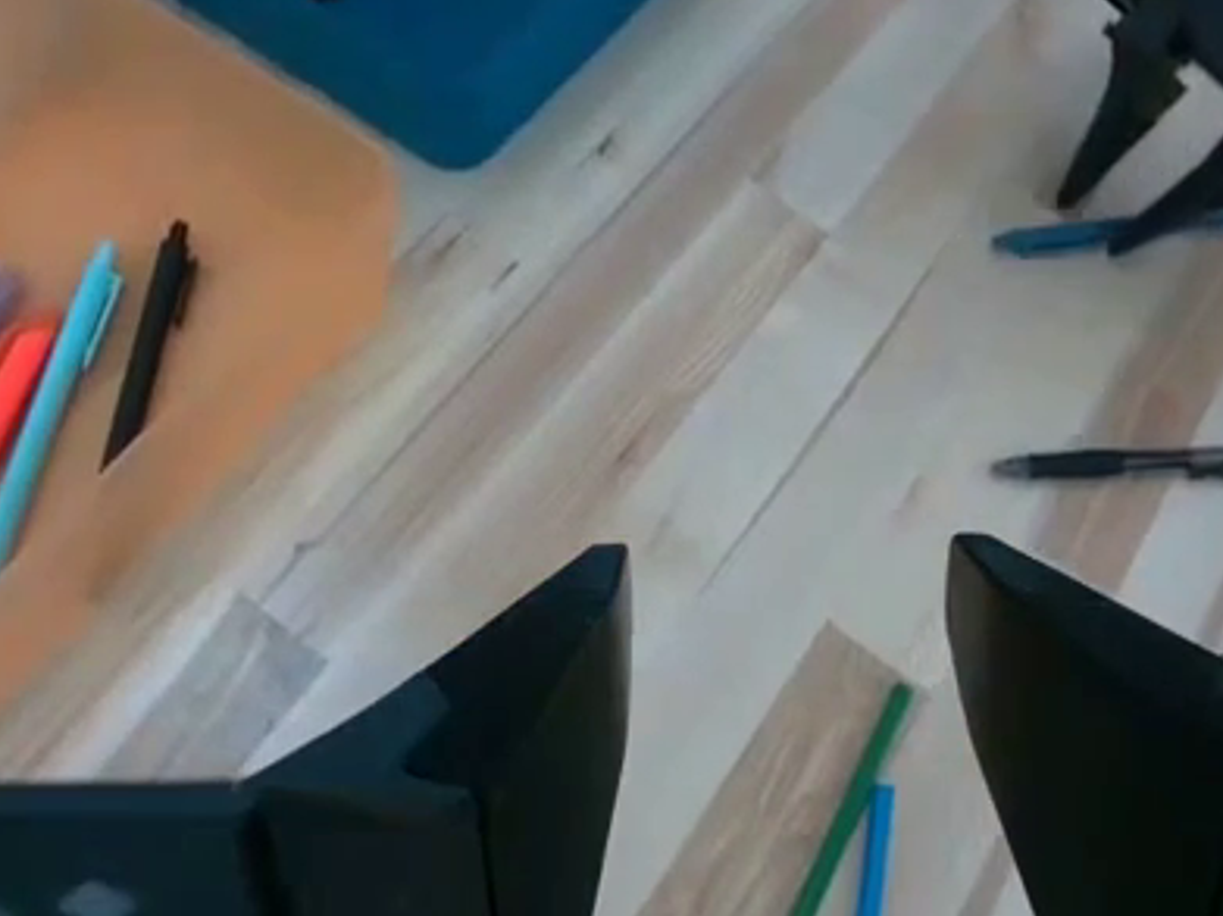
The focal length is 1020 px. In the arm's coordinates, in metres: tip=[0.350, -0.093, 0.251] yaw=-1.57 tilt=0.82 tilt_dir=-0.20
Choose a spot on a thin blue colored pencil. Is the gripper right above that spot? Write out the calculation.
Thin blue colored pencil: at (880, 792)
Where the gripper would land: (563, 796)
Error right in the image ≈ 0.108 m
Error up in the image ≈ 0.003 m
Image right, in the arm's axes = (cos(yaw), sin(yaw)) = (cos(-1.57), sin(-1.57)) = (0.001, -1.000)
Image up, in the arm's axes = (-sin(yaw), cos(yaw)) = (1.000, 0.001)
Move = error right × image right + error up × image up = 0.108 × (0.001, -1.000) + 0.003 × (1.000, 0.001) = (0.003, -0.108) m
Goal = tip + move = (0.350, -0.093) + (0.003, -0.108) = (0.353, -0.201) m
Length of the move = √(0.003² + (-0.108)²) = 0.108 m
Lined up (within 0.02 m)? 0.108 ≥ 0.02, so no
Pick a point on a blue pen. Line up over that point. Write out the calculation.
Blue pen: at (95, 301)
Where the gripper would land: (563, 796)
Error right in the image ≈ -0.183 m
Error up in the image ≈ 0.166 m
Image right, in the arm's axes = (cos(yaw), sin(yaw)) = (cos(-1.57), sin(-1.57)) = (0.001, -1.000)
Image up, in the arm's axes = (-sin(yaw), cos(yaw)) = (1.000, 0.001)
Move = error right × image right + error up × image up = -0.183 × (0.001, -1.000) + 0.166 × (1.000, 0.001) = (0.166, 0.183) m
Goal = tip + move = (0.350, -0.093) + (0.166, 0.183) = (0.516, 0.090) m
Length of the move = √(0.166² + 0.183²) = 0.247 m
Lined up already (within 0.02 m)? 0.247 ≥ 0.02, so no
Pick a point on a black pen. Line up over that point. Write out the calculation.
Black pen: at (170, 282)
Where the gripper would land: (563, 796)
Error right in the image ≈ -0.159 m
Error up in the image ≈ 0.177 m
Image right, in the arm's axes = (cos(yaw), sin(yaw)) = (cos(-1.57), sin(-1.57)) = (0.001, -1.000)
Image up, in the arm's axes = (-sin(yaw), cos(yaw)) = (1.000, 0.001)
Move = error right × image right + error up × image up = -0.159 × (0.001, -1.000) + 0.177 × (1.000, 0.001) = (0.177, 0.159) m
Goal = tip + move = (0.350, -0.093) + (0.177, 0.159) = (0.527, 0.066) m
Length of the move = √(0.177² + 0.159²) = 0.238 m
Lined up already (within 0.02 m)? 0.238 ≥ 0.02, so no
